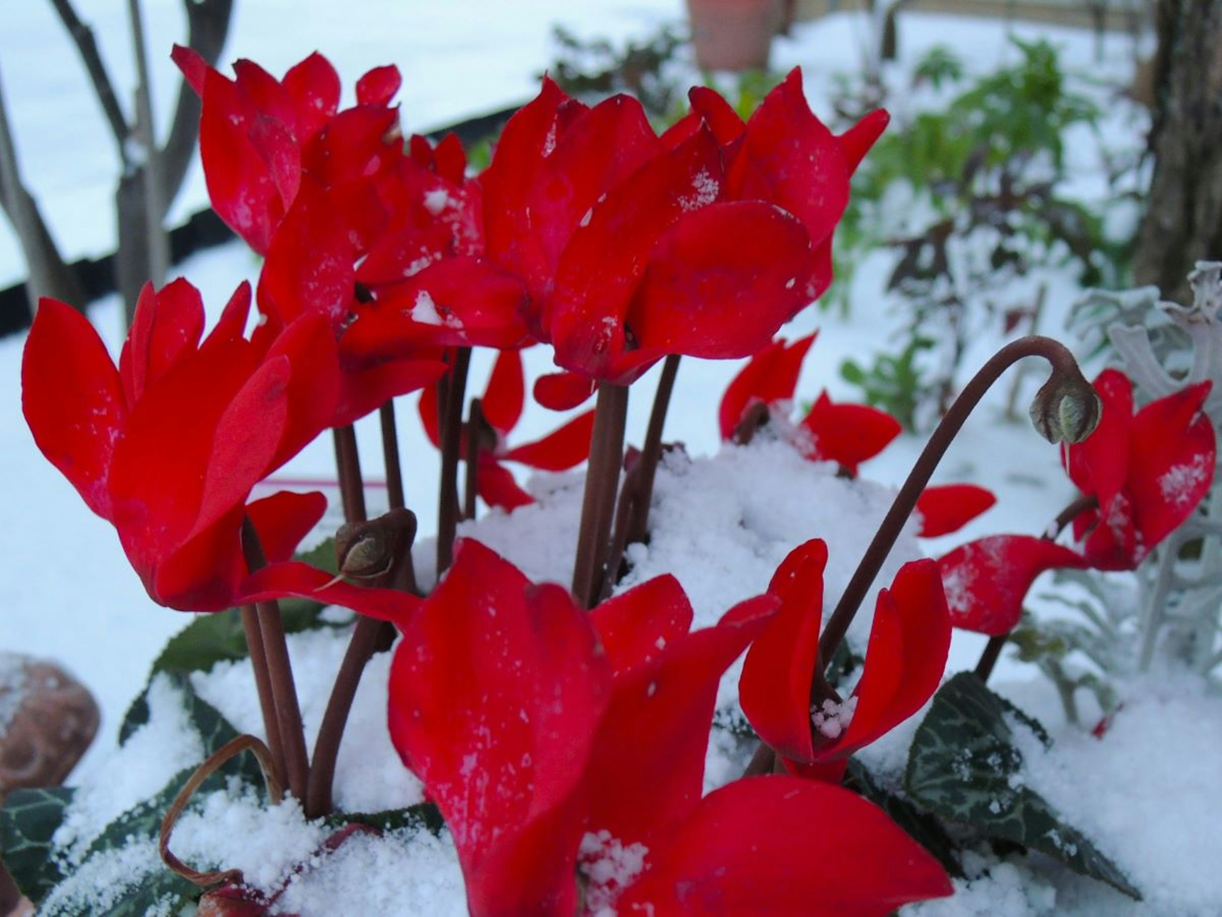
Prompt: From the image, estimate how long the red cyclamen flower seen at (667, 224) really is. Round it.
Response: 2 in

